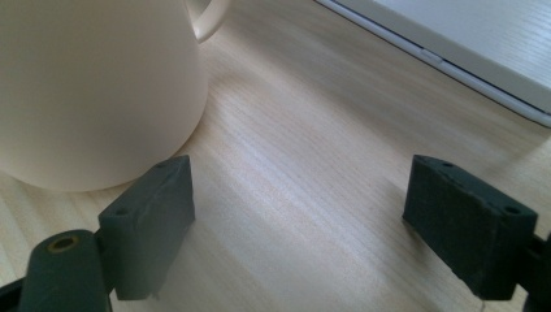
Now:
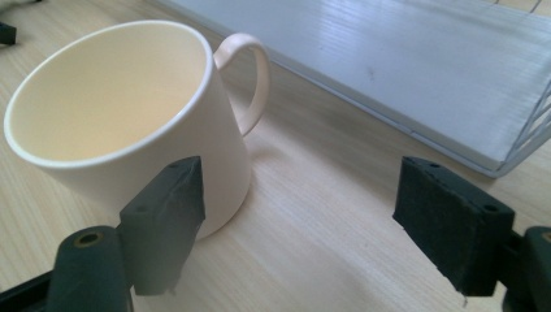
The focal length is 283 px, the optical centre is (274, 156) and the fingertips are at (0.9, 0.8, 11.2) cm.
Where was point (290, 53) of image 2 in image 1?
out of view
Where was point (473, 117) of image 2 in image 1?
[533, 42]
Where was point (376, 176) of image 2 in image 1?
[387, 115]
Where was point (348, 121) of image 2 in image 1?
[353, 45]
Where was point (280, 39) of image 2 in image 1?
out of view
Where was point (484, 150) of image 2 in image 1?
[550, 83]
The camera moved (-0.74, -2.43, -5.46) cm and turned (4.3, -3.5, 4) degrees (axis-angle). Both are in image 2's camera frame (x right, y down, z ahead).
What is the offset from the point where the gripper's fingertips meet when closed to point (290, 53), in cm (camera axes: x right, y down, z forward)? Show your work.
Match in image 1: out of view, so can't triangulate
Depth by eye ≈ 22.5 cm
Right of the camera = (x - centre x) × depth / focal length = (290 - 274) × 22.5 / 283 = 1.3 cm
Down from the camera = (y - centre y) × depth / focal length = (53 - 156) × 22.5 / 283 = -8.2 cm
From the fingertips = (right, down, depth) - fingertips = (1.3, -8.2, 22.5) - (0.9, 0.8, 11.2) = (0.4, -9.0, 11.3) cm
Would the fingertips close on that exact spot? no
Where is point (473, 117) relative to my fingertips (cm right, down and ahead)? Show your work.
Match in image 1: (533, 42)
Lens distortion: small
With the camera's turn undone = (533, 42) rotated by (-4.3, 3.5, -4) degrees = (550, 41)
Shift in x = 550 - 473 = 77 px
Pixels from centre = 550 - 274 = 276 px
Depth = (focal length × move right - pixels from centre × move ahead) / shift = (283 × (-0.74) - 276 × (-5.46)) / 77 = (-209.42 - (-1506.96)) / 77 = 1297.54 / 77 = 16.9 cm
Right of the camera = (x - centre x) × depth / focal length = (473 - 274) × 16.9 / 283 = 11.9 cm
Down from the camera = (y - centre y) × depth / focal length = (117 - 156) × 16.9 / 283 = -2.3 cm
From the fingertips = (right, down, depth) - fingertips = (11.9, -2.3, 16.9) - (0.9, 0.8, 11.2) = (11.0, -3.1, 5.7) cm
Would the fingertips close on that exact spot? no
